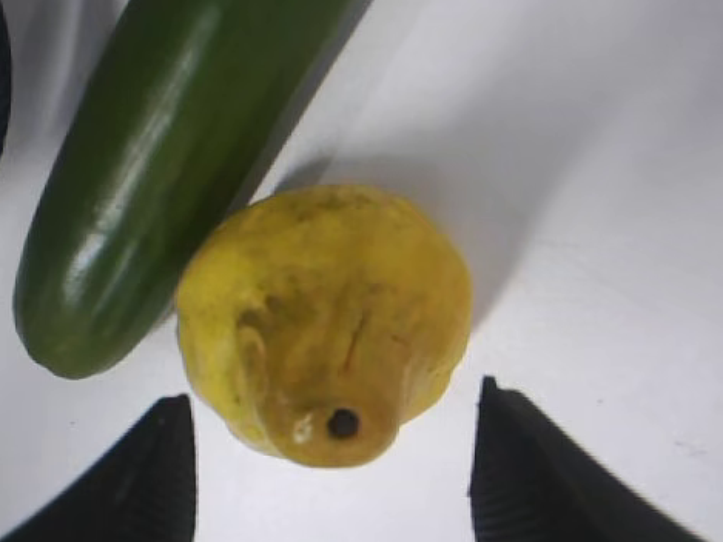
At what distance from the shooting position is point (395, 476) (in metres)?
0.23

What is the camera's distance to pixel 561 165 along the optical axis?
0.20 m

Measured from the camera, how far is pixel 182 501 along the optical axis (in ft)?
0.35

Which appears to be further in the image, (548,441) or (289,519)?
(289,519)

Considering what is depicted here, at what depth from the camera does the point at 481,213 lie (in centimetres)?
20.7

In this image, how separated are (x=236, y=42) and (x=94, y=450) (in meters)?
0.15

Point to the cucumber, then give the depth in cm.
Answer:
[178,139], 18.4 cm

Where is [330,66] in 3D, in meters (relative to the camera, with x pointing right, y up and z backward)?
(-0.008, 0.056, -0.207)

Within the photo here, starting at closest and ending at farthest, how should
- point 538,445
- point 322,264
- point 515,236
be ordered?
point 538,445 < point 322,264 < point 515,236

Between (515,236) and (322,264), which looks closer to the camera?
(322,264)

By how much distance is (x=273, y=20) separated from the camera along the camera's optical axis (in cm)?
18.0

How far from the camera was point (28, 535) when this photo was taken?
0.08m

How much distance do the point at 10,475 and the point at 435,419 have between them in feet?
0.50

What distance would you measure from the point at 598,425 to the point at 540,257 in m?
0.05

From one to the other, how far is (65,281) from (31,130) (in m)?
0.07

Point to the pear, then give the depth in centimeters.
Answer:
(327, 324), 14.8 centimeters

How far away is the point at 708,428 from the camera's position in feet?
0.67

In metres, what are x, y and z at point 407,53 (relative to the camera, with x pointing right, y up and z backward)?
(0.012, 0.058, -0.203)

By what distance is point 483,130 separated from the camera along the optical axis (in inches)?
7.96
